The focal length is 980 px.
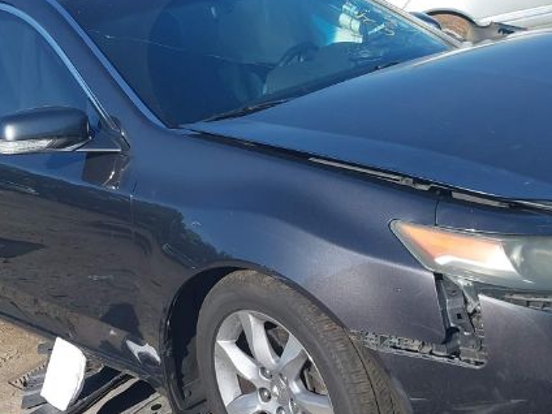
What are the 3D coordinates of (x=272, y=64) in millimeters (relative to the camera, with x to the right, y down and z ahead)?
(-11, -535, 3717)

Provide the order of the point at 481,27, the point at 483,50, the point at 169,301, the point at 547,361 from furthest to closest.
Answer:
the point at 481,27 → the point at 483,50 → the point at 169,301 → the point at 547,361

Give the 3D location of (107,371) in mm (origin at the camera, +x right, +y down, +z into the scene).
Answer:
(-709, 695, 4166)

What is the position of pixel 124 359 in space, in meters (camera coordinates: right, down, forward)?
(-0.54, 0.55, 3.54)

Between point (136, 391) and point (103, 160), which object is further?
point (136, 391)

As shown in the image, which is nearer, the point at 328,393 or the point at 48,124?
the point at 328,393

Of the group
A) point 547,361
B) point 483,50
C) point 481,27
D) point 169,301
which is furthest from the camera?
point 481,27

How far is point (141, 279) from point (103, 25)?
39.8 inches

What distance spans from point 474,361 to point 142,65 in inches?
67.2

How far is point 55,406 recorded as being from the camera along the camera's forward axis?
3.97 metres

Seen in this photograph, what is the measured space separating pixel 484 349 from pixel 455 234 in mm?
304

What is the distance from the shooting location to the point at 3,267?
156 inches

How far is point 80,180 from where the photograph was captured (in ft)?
11.3

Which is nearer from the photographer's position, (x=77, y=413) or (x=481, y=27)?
(x=77, y=413)

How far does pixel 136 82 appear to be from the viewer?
11.4ft

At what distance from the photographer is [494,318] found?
2.45 metres

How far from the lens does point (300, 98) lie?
3436mm

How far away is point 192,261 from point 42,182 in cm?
83

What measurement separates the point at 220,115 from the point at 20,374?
195 centimetres

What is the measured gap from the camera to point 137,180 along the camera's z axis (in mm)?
3270

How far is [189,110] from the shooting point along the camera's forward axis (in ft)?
11.2

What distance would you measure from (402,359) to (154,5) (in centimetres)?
192

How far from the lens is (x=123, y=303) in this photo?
3.43 m
